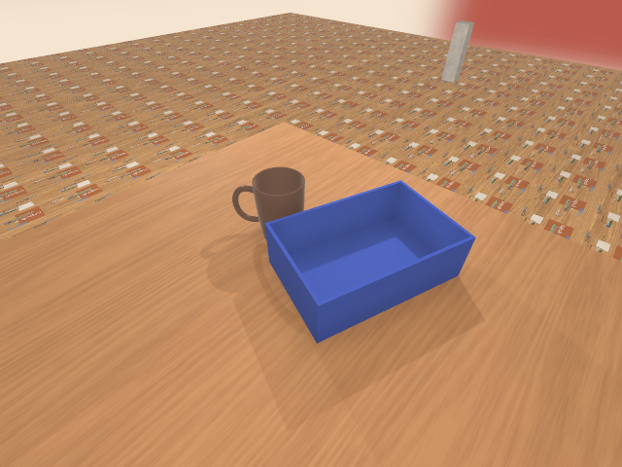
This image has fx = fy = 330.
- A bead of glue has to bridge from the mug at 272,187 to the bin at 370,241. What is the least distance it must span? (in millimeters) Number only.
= 16
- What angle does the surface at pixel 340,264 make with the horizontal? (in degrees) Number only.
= 0
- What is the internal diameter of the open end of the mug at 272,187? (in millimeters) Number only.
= 76
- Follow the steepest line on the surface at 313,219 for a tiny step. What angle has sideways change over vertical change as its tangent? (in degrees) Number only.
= 0
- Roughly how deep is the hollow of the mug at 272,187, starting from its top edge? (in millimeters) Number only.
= 99
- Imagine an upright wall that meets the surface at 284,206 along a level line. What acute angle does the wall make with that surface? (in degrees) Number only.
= 2
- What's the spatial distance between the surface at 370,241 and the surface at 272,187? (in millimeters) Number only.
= 189
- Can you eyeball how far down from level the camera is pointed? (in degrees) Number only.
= 42
